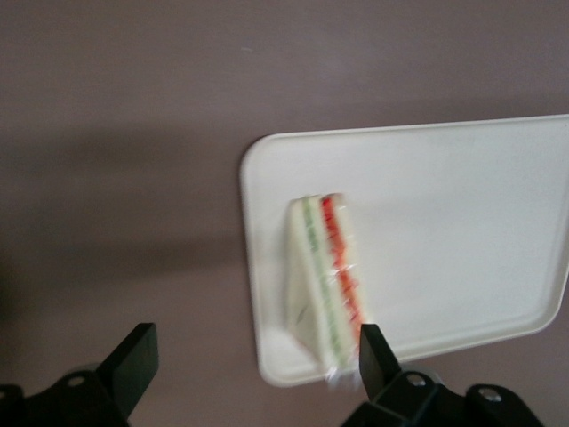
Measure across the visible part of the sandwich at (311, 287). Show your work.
Actual size: about 7.1 cm
Edge pixels: (286, 290), (357, 283)
Apparent size = sqrt((357 - 286)^2 + (290 - 283)^2) = 71 px
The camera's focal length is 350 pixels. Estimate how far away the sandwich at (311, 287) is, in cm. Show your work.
Depth = focal length * actual size / apparent size = 350 * 7.1 / 71 = 35.0 cm
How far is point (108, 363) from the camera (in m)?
0.12
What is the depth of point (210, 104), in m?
0.28
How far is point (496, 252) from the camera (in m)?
0.39
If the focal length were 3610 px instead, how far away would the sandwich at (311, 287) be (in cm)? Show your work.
Depth = focal length * actual size / apparent size = 3610 * 7.1 / 71 = 361.0 cm
